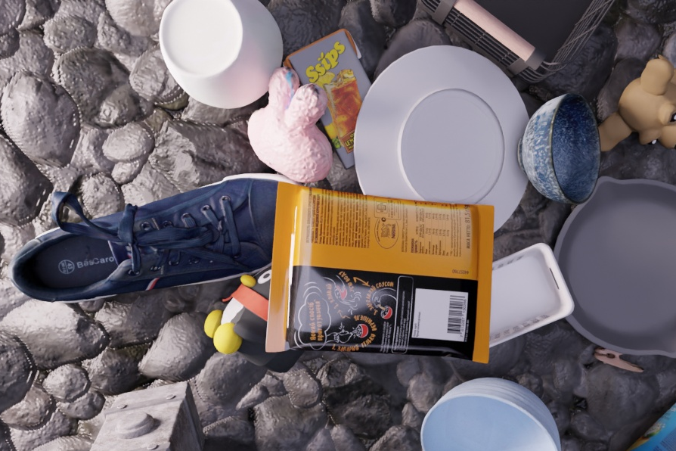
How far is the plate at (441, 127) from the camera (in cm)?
71.5
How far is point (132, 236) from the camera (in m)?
0.607
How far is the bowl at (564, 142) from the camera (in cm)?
73.2
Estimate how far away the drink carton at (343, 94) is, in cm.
71.0
